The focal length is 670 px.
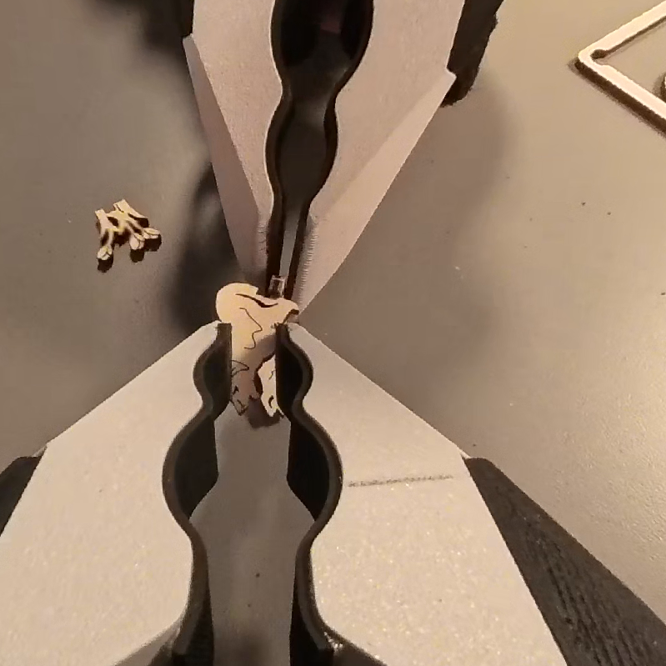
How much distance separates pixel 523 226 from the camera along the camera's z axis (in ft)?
0.692

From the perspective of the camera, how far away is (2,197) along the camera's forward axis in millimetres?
204

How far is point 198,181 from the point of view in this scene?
0.697 ft

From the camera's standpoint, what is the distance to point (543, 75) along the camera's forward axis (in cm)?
24.6

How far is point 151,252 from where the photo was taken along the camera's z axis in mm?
197
